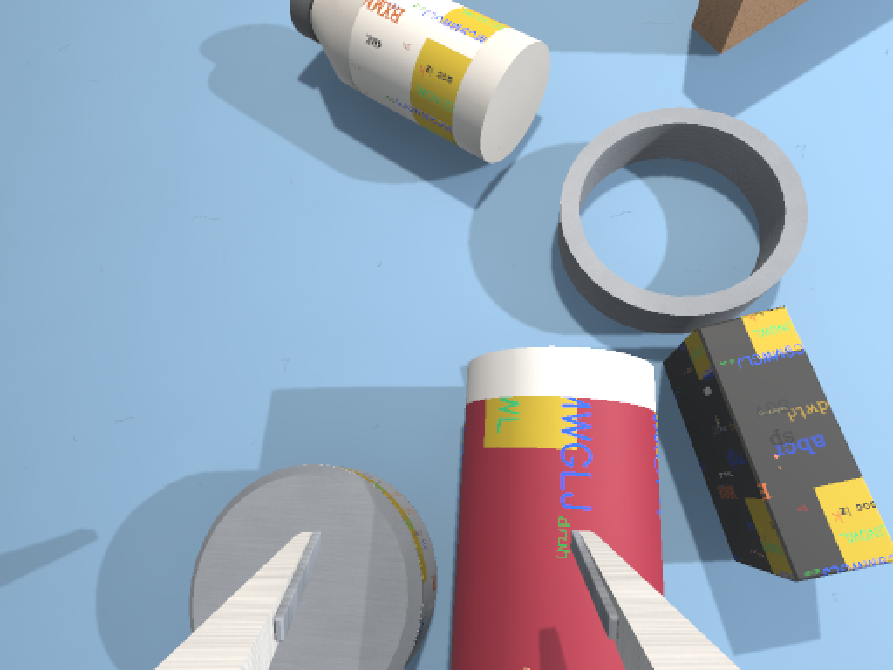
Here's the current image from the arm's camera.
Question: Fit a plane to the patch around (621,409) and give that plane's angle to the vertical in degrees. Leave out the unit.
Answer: 56

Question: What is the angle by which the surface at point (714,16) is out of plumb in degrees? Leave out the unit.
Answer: 0

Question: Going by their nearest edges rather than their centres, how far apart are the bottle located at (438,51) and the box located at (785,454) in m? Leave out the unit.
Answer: 0.11

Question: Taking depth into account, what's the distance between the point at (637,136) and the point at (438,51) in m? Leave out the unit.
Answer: 0.09

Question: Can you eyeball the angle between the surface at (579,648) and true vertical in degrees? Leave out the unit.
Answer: 80

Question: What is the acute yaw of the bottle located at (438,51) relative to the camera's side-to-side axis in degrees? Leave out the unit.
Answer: 37

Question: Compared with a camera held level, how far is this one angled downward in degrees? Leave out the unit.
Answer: 71

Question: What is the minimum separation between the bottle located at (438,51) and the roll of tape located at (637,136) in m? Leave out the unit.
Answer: 0.04

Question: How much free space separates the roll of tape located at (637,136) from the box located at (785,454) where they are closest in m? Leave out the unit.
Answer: 0.01

